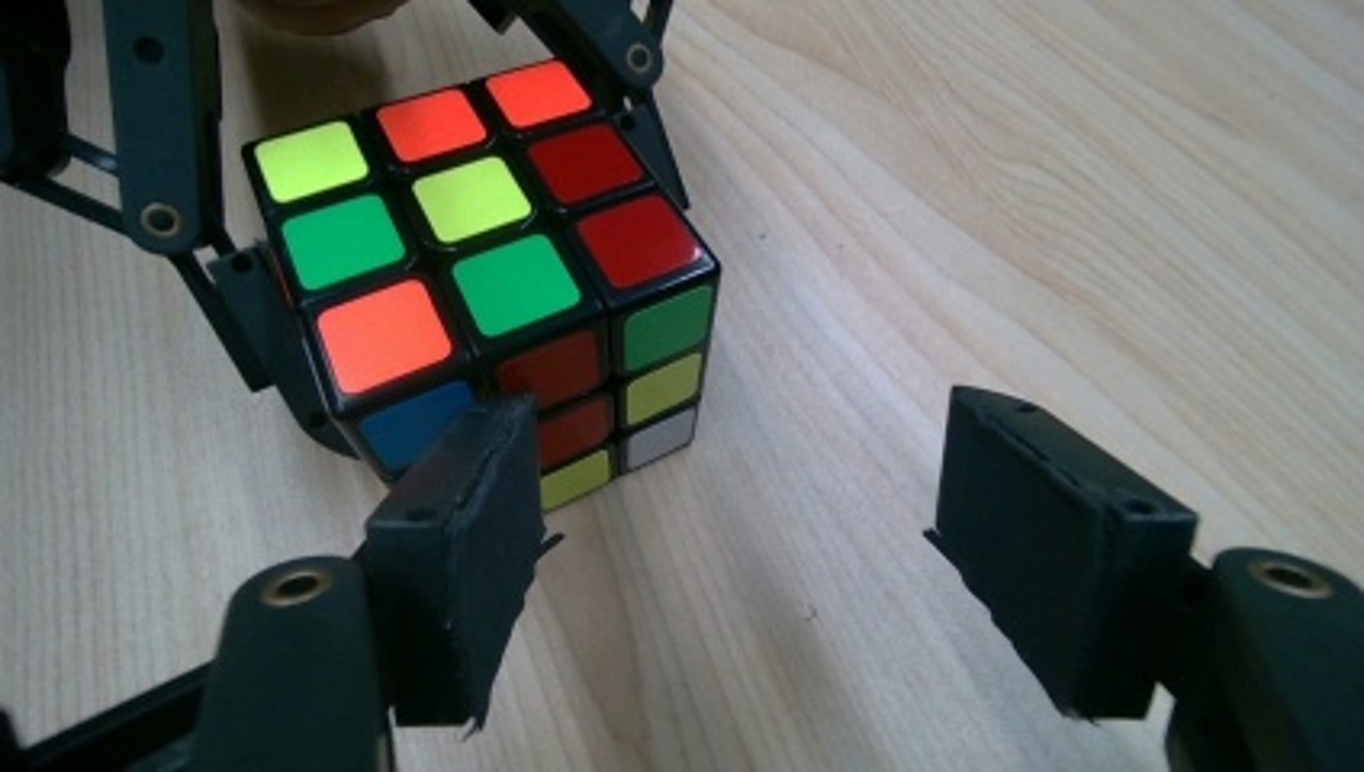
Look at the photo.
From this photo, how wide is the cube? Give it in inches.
2.2 in
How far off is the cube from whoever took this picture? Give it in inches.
3.3 in
